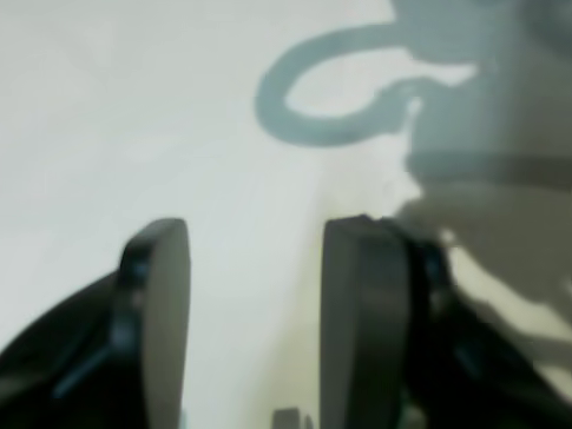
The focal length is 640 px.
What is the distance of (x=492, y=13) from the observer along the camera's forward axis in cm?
22.6

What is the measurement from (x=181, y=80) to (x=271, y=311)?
89mm

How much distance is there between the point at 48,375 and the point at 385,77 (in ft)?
0.55

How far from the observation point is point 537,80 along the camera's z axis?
0.701 ft

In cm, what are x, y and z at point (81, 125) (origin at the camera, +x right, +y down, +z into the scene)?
(-6.9, -2.9, 22.1)

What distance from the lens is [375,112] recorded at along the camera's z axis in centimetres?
21.4

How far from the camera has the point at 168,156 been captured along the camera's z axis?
0.701 ft

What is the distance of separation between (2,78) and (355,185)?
13.0 cm

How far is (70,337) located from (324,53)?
0.533 feet

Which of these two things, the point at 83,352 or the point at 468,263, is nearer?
the point at 83,352

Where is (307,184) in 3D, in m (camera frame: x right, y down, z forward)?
(0.007, -0.009, 0.205)

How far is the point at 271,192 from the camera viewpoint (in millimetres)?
205

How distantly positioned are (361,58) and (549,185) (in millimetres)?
74

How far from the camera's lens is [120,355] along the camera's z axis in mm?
84

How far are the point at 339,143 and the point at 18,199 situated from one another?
106 mm

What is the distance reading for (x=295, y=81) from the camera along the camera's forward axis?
0.22 m

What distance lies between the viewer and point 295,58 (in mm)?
226

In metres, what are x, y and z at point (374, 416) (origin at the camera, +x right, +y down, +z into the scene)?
(0.013, 0.029, 0.088)

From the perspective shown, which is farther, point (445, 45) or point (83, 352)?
point (445, 45)

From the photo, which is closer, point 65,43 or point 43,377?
point 43,377

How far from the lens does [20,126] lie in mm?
223
